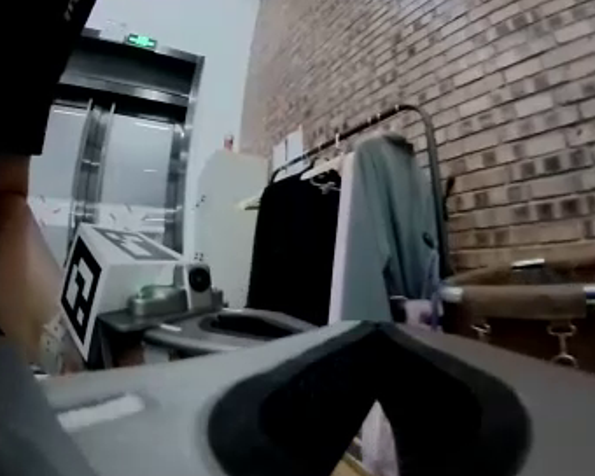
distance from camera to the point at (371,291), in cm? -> 46.2 centimetres.
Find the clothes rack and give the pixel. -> (352,210)
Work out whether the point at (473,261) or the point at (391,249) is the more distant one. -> The point at (473,261).
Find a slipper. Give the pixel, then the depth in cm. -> No slipper in view, so I can't say.
